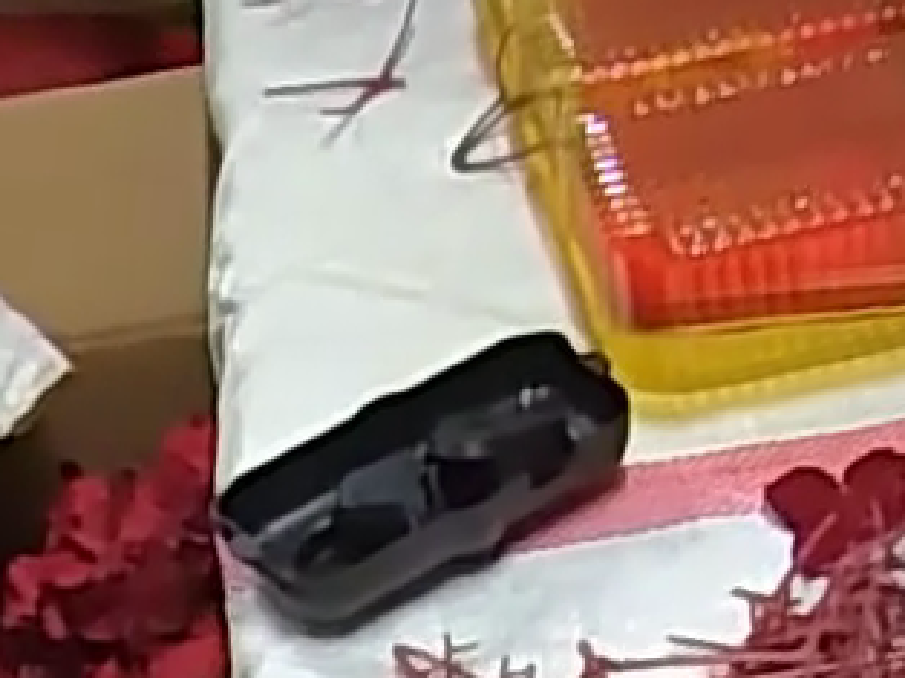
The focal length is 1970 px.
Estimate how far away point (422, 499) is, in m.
0.51
